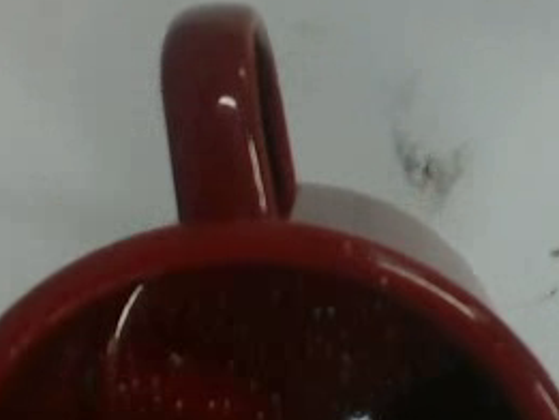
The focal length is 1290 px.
Guess how far pixel column 401, row 129 is from the lens.
Answer:
331 mm
In this picture, how far from the camera is pixel column 401, row 76?
Answer:
331 mm
Kindly provide the distance between pixel column 410, row 11 and pixel column 401, row 129.
Answer:
30 mm
If I drew a straight line from pixel column 545, row 37 to pixel column 333, row 133, how long would it be?
Answer:
59 mm
Tell me the distance from the camera to pixel column 412, row 118.
Answer:
330 mm
distance from camera to pixel column 410, row 11?
Answer:
330 mm
